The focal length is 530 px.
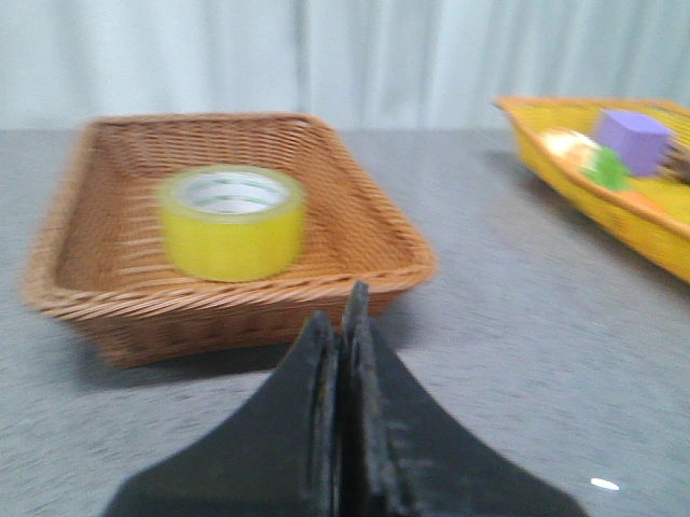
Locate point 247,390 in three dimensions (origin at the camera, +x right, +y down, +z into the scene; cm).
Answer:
(-5.9, 9.3, 31.5)

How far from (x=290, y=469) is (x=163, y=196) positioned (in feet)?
1.185

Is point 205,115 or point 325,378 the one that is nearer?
point 325,378

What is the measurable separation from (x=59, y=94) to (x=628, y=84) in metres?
0.859

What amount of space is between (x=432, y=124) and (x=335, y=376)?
764 mm

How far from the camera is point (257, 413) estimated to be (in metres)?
0.077

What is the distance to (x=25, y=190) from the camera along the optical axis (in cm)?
54.1

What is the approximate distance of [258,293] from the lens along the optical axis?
0.955 feet

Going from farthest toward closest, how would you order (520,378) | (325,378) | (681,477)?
(520,378)
(681,477)
(325,378)

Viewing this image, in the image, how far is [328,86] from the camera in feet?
2.454

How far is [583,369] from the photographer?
1.165ft

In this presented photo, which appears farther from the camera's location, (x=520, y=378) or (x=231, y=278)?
(x=231, y=278)

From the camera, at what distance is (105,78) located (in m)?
0.679

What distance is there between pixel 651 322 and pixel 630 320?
1.6cm

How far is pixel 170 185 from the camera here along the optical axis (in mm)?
412

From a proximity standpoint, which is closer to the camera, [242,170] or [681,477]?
[681,477]

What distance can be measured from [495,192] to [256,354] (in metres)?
0.387

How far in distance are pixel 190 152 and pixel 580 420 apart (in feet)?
1.453

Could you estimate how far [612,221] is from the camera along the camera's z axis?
0.491 meters

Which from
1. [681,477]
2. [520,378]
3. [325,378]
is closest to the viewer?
[325,378]

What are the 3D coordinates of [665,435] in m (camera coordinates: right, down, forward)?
(0.185, 0.116, 0.308)

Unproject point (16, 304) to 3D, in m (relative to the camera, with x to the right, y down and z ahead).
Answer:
(-0.232, 0.049, 0.375)

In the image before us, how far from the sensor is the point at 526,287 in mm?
443
